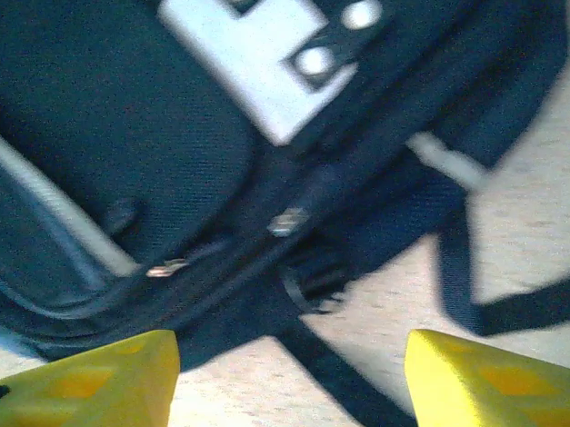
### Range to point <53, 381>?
0.068 meters

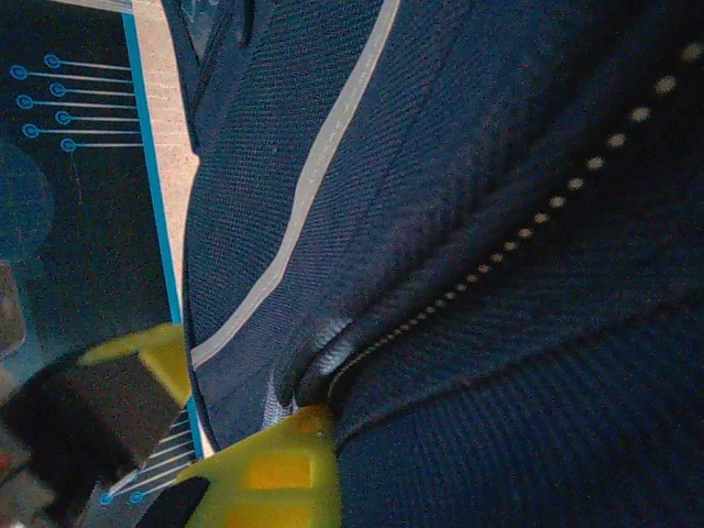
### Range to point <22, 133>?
0.562 meters

